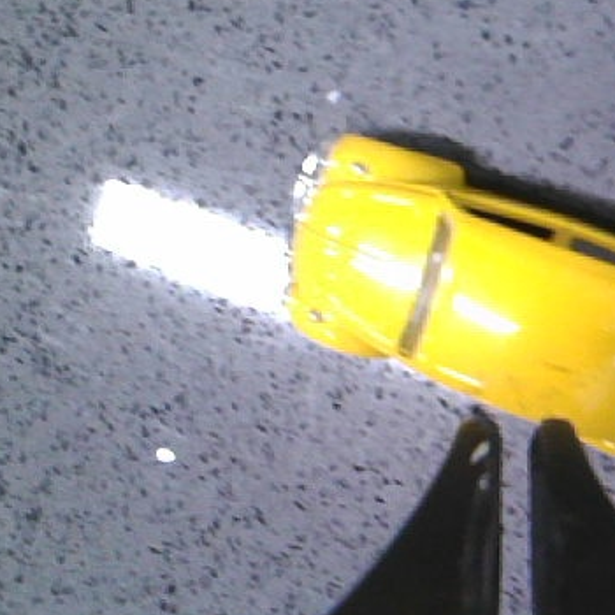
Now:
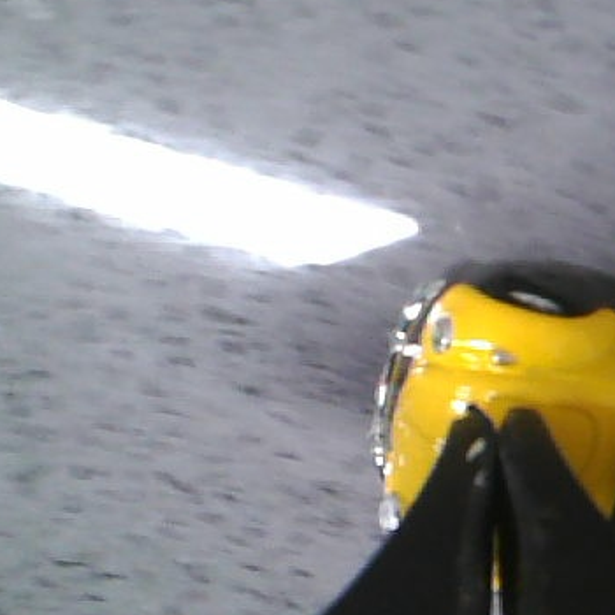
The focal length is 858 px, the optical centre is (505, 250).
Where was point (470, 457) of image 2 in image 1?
on the gripper
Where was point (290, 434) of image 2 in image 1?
hidden
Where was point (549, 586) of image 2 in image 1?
on the gripper
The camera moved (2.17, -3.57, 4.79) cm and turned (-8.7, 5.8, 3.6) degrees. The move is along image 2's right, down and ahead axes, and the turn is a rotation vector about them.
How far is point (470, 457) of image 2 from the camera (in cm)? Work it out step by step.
In image 1: it moves with the camera, so can't triangulate
Depth by eye ~ 10.0 cm
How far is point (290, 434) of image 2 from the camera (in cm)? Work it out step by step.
In image 1: hidden, so can't triangulate
Depth by eye ~ 14.9 cm
